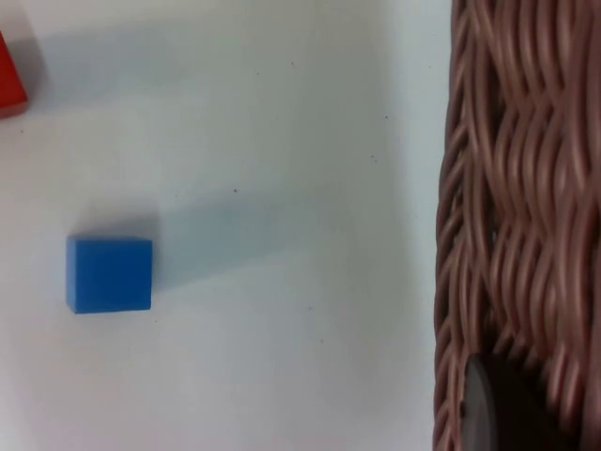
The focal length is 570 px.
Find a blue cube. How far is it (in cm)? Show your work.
Pixel: (109, 274)
Edge pixels: (67, 274), (152, 274)
Span in pixels = 152 - 67 = 85 px
Real span ≈ 3.3 cm
Distance = focal length · real span / span in pixels = 570 · 3.3 / 85 = 22.1 cm
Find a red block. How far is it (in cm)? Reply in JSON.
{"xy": [10, 85], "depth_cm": 20.8}
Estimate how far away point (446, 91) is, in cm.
33.8
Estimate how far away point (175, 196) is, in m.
0.265
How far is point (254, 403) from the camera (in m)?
0.285
